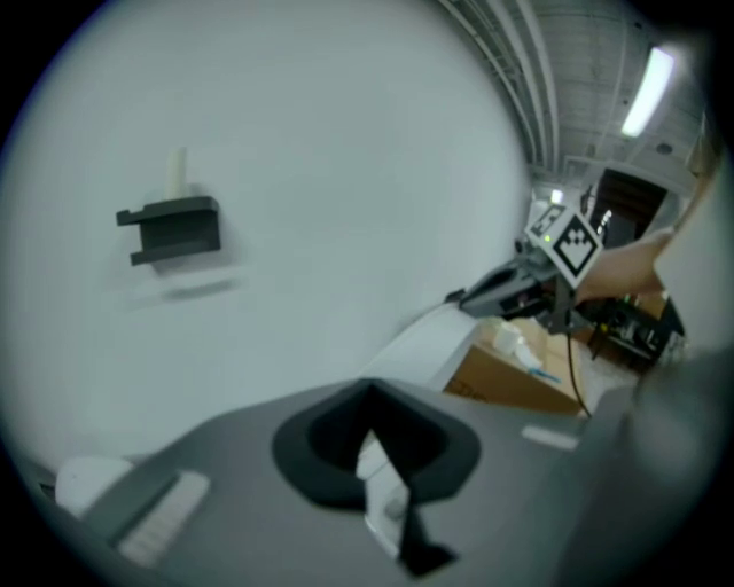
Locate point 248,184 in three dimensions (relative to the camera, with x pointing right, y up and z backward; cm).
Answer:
(-24.2, 22.7, -27.4)

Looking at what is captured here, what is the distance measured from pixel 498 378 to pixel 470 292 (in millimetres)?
589

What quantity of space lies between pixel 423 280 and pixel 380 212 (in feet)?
1.29

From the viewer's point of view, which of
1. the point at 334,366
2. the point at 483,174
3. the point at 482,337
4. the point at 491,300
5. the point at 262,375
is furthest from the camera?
the point at 483,174

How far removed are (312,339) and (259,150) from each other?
1.639 ft

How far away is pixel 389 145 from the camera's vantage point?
1.404ft

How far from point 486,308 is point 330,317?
41.9 centimetres

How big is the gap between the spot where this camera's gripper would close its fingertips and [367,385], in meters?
0.01

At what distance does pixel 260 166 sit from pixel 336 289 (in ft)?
1.18

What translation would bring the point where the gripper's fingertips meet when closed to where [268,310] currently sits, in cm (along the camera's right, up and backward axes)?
(-25.1, 1.7, -28.2)

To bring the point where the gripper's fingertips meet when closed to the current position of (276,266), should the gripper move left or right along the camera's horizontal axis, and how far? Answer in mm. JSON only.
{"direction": "left", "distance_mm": 218}

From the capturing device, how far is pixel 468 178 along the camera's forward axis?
75.9 cm

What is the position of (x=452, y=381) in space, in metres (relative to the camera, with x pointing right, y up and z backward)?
(0.399, -0.404, -0.718)

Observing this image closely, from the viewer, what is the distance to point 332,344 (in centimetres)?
55.5

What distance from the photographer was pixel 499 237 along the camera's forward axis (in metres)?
1.44

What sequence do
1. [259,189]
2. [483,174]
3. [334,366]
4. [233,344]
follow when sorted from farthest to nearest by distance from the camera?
[483,174] → [334,366] → [233,344] → [259,189]

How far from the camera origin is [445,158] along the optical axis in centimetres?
59.9

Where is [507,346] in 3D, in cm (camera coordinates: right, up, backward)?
(57.2, -21.0, -57.8)

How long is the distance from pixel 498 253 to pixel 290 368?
2.08 metres

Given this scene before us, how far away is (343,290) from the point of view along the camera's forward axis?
1.689 feet

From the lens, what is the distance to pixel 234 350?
362 mm

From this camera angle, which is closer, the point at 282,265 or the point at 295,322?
the point at 282,265

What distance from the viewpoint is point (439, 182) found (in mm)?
627

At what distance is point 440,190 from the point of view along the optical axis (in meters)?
0.65

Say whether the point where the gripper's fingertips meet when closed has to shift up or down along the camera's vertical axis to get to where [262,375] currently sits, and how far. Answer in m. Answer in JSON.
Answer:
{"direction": "down", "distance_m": 0.178}

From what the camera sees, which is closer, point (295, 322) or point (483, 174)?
point (295, 322)
